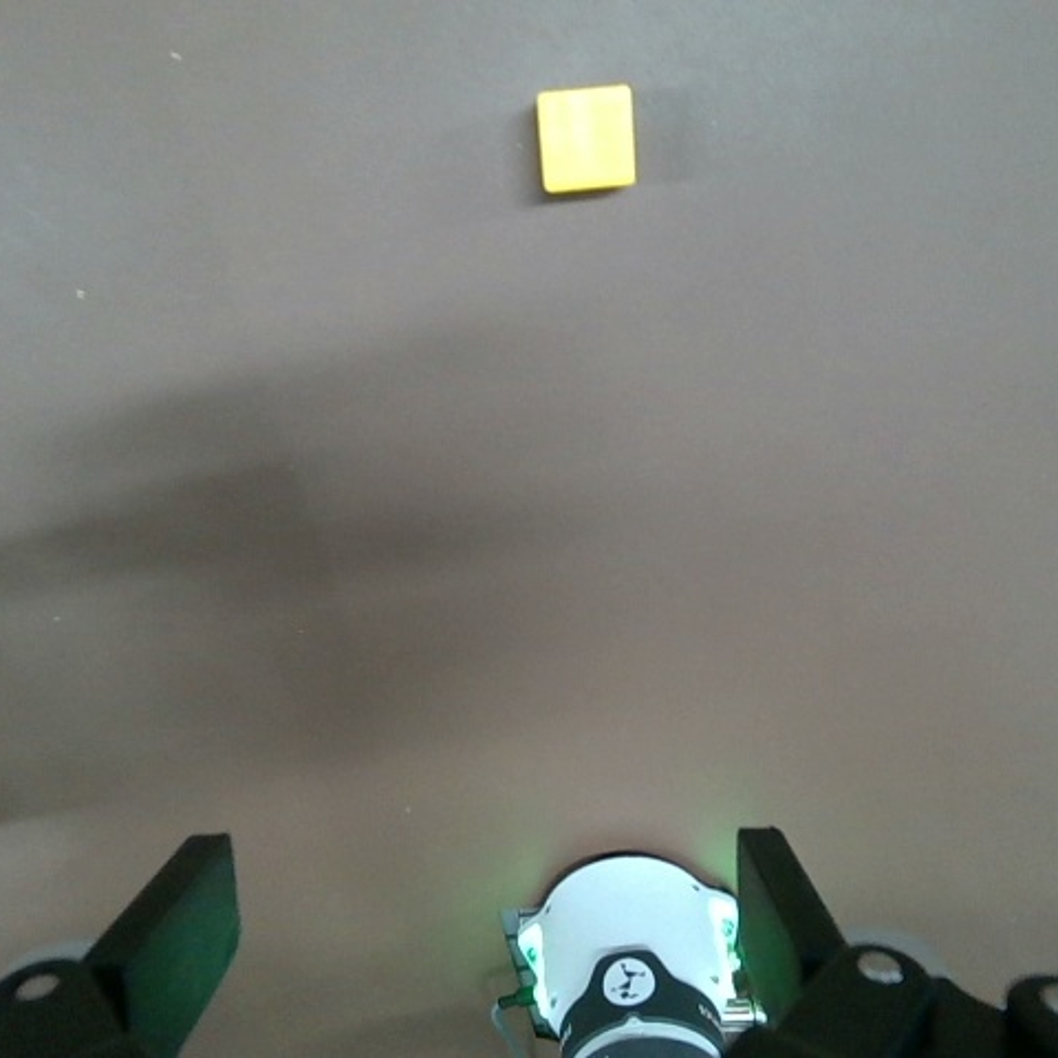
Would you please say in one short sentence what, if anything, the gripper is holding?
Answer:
The gripper's fingers are open and nothing is held between them.
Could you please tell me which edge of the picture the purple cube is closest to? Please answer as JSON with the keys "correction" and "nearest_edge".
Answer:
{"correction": "The cube is yellow, not purple.", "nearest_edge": "top"}
How wide should I open the fingers to get around the block at (583, 137)?
Answer:
Roughly 0.052 m
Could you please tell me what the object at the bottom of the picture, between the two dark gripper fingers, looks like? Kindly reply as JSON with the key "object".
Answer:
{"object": "a rounded white and black device with a round white logo and green glowing lights"}
